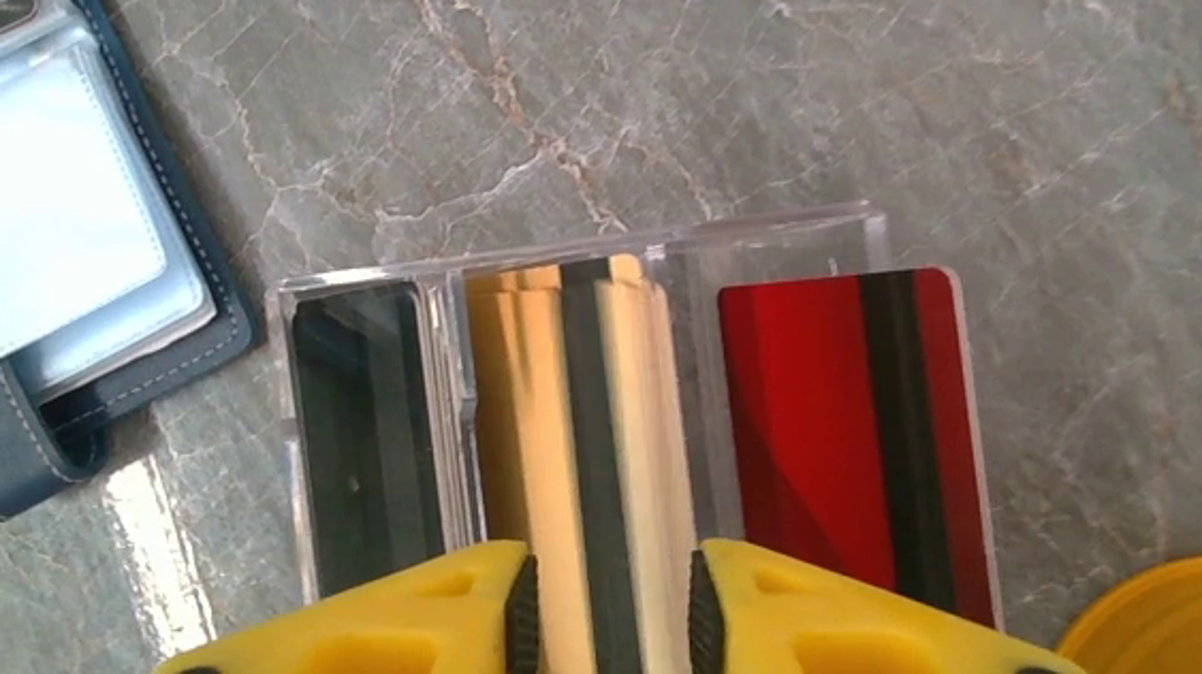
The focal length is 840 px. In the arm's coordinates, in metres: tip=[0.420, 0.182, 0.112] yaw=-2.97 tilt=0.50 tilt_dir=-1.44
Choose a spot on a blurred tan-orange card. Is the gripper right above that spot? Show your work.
Blurred tan-orange card: at (605, 402)
Spot straight below the gripper: (610, 504)
Offset right in the image ≈ 0.000 m
Offset up in the image ≈ 0.015 m
Image right, in the arm's axes = (cos(yaw), sin(yaw)) = (cos(-2.97), sin(-2.97)) = (-0.985, -0.171)
Image up, in the arm's axes = (-sin(yaw), cos(yaw)) = (0.171, -0.985)
Move = offset right * image right + offset up * image up = 0.000 * (-0.985, -0.171) + 0.015 * (0.171, -0.985) = (0.003, -0.015) m
Target = tip + move = (0.420, 0.182) + (0.003, -0.015) = (0.423, 0.167) m
Distance to move = sqrt(0.003^2 + (-0.015)^2) = 0.015 m
Lined up (within 0.02 m)? 0.015 < 0.02, so yes
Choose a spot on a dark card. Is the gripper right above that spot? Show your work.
Dark card: at (359, 423)
Spot straight below the gripper: (610, 504)
Offset right in the image ≈ -0.042 m
Offset up in the image ≈ 0.010 m
Image right, in the arm's axes = (cos(yaw), sin(yaw)) = (cos(-2.97), sin(-2.97)) = (-0.985, -0.171)
Image up, in the arm's axes = (-sin(yaw), cos(yaw)) = (0.171, -0.985)
Move = offset right * image right + offset up * image up = -0.042 * (-0.985, -0.171) + 0.010 * (0.171, -0.985) = (0.043, -0.003) m
Target = tip + move = (0.420, 0.182) + (0.043, -0.003) = (0.463, 0.179) m
Distance to move = sqrt(0.043^2 + (-0.003)^2) = 0.043 m
Lined up (within 0.02 m)? 0.043 >= 0.02, so no
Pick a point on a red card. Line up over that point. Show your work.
Red card: at (840, 423)
Spot straight below the gripper: (610, 504)
Offset right in the image ≈ 0.036 m
Offset up in the image ≈ 0.012 m
Image right, in the arm's axes = (cos(yaw), sin(yaw)) = (cos(-2.97), sin(-2.97)) = (-0.985, -0.171)
Image up, in the arm's axes = (-sin(yaw), cos(yaw)) = (0.171, -0.985)
Move = offset right * image right + offset up * image up = 0.036 * (-0.985, -0.171) + 0.012 * (0.171, -0.985) = (-0.033, -0.018) m
Target = tip + move = (0.420, 0.182) + (-0.033, -0.018) = (0.387, 0.164) m
Distance to move = sqrt((-0.033)^2 + (-0.018)^2) = 0.038 m
Lined up before the move (within 0.02 m)? 0.038 >= 0.02, so no
